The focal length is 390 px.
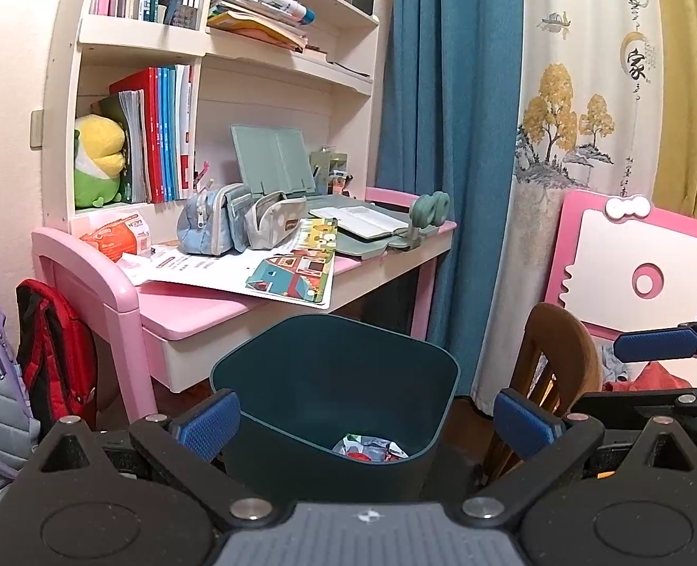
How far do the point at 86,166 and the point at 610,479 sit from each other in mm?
821

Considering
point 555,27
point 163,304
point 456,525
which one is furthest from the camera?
point 555,27

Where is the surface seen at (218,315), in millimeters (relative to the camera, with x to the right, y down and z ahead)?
(-167, 41, 486)

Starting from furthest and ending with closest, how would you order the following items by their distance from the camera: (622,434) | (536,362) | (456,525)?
(536,362) → (622,434) → (456,525)

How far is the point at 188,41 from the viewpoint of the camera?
671 millimetres

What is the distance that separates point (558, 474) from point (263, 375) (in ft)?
1.37

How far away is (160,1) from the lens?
61.1 cm

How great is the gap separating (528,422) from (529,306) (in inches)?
49.06

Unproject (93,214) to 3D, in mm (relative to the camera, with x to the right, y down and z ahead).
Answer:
(-444, -122, 574)

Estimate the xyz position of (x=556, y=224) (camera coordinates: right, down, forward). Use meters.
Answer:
(0.661, -0.192, 1.128)

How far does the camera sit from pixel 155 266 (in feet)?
1.79

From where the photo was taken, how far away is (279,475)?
1.025 ft

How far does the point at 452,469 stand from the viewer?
2.053ft

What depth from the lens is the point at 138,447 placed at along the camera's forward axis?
7.6 cm

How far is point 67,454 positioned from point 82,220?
66.5 centimetres

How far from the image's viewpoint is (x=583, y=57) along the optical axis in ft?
3.13

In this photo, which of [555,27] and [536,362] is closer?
[536,362]

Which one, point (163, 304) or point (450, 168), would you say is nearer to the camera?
point (163, 304)

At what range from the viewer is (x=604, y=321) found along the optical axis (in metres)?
1.05

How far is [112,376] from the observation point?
88.2 centimetres

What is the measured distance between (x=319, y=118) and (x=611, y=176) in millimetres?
1058

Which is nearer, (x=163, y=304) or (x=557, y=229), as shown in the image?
(x=163, y=304)

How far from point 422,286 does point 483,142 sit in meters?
0.57
